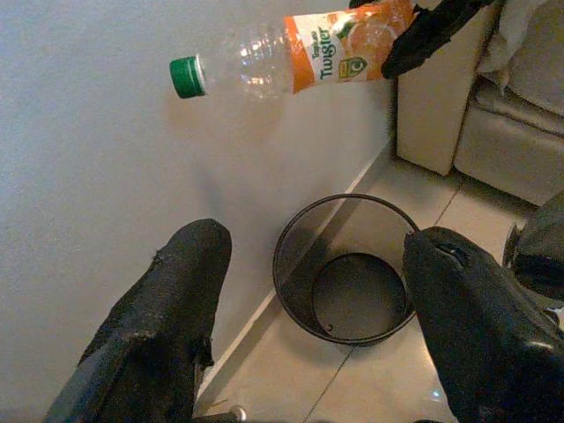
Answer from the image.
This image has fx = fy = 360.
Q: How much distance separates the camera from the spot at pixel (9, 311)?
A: 30.3cm
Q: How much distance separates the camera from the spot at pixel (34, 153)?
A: 26.6cm
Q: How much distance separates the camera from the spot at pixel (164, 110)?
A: 33.1cm
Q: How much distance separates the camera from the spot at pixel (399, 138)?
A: 86.0cm
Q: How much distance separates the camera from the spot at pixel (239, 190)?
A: 49.0cm
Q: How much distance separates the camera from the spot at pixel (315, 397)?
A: 73.0cm
